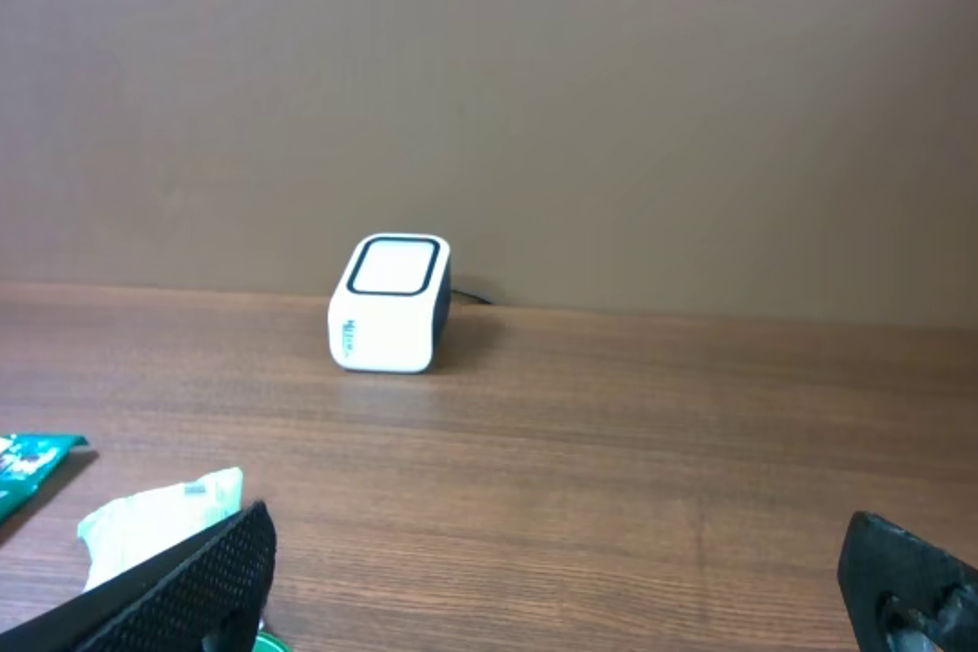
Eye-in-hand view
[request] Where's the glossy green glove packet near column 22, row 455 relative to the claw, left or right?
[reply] left
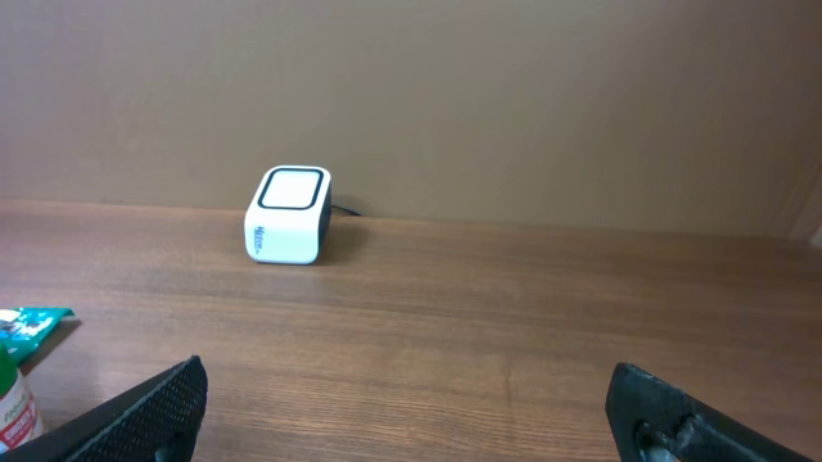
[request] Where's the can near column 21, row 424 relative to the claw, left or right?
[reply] left
